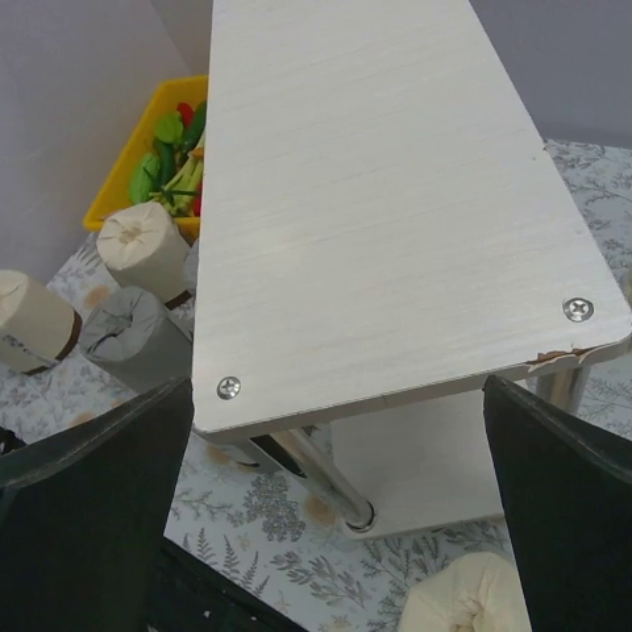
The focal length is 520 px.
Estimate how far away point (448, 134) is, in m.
0.295
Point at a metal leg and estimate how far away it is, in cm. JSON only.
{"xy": [290, 448], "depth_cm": 30.2}
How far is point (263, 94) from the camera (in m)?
0.363
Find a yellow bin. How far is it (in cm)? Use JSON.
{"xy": [190, 88], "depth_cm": 98.3}
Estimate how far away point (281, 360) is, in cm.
24.2
